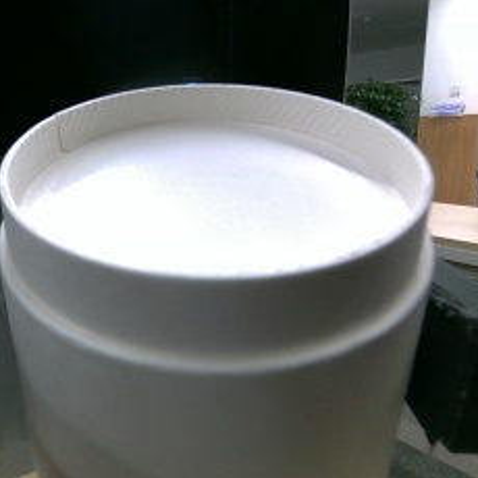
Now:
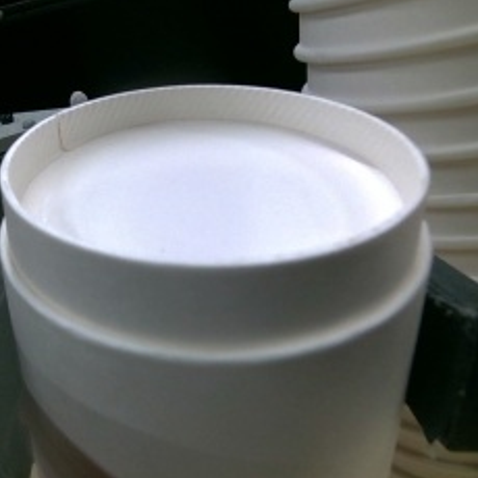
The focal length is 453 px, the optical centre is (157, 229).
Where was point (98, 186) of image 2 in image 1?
moved
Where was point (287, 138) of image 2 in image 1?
moved
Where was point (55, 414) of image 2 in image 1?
moved
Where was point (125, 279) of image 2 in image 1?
moved
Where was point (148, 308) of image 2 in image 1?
moved
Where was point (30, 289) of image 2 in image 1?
moved
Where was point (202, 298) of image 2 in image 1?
moved
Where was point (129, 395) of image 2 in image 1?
moved
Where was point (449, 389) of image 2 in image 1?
on the gripper
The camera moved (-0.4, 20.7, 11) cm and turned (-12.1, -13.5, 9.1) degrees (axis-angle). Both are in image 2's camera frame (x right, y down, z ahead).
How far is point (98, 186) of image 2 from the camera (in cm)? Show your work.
Same point in image 1: it moved, so can't triangulate
Depth ≈ 8.3 cm
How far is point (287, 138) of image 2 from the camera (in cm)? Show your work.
Same point in image 1: it moved, so can't triangulate
Depth ≈ 9.2 cm
